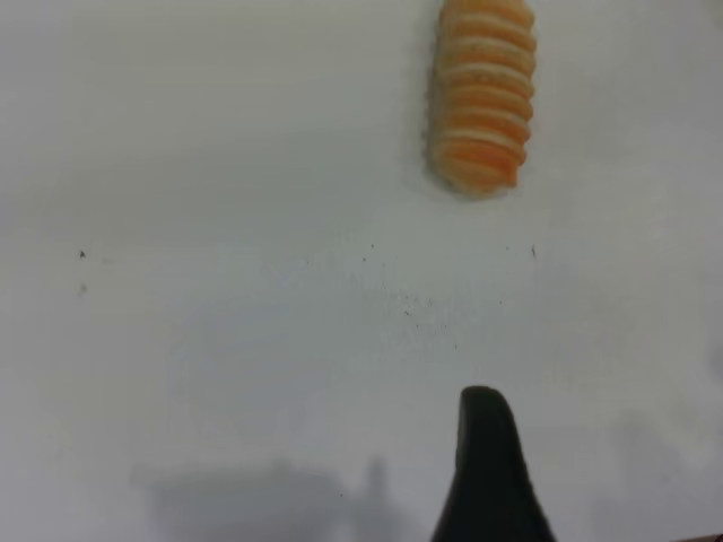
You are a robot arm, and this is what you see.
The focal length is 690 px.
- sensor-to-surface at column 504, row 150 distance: 416 mm
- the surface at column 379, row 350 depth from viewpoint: 409 mm
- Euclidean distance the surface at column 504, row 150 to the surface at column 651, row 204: 117 mm
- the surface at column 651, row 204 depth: 460 mm
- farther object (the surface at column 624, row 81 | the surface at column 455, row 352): the surface at column 624, row 81
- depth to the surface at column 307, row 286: 415 mm
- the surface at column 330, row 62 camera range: 459 mm
